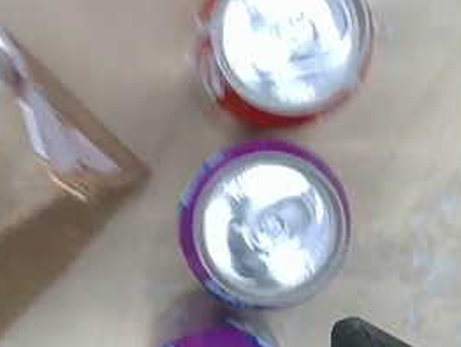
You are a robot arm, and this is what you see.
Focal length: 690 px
How wide do my fingers need to spread to hold one of the cans?
61 mm.

